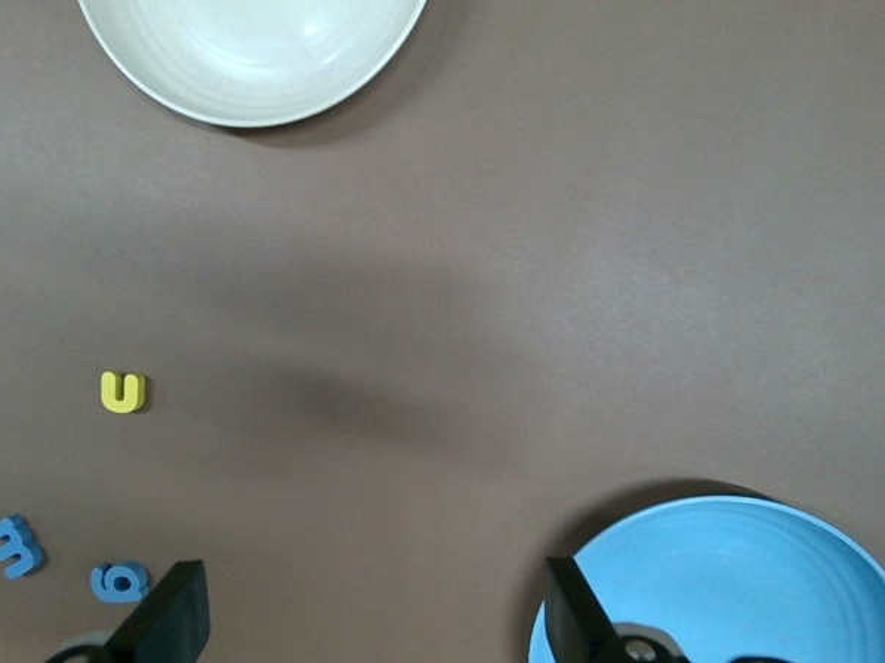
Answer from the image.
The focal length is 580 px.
(1) Looking at the image, how far left or right of the fingertips is the plate @ (228, 62) (cm)? A rough figure will do.
Solution: 9 cm to the left
(2) How far does the camera sit from the plate @ (228, 62) (cm)? A rough figure will do.
Solution: 31 cm
(3) Measure how far the plate @ (228, 62) sits above or below the gripper's centerline in the wrist view. I need it in cm. A rough figure will do.
Solution: 20 cm up
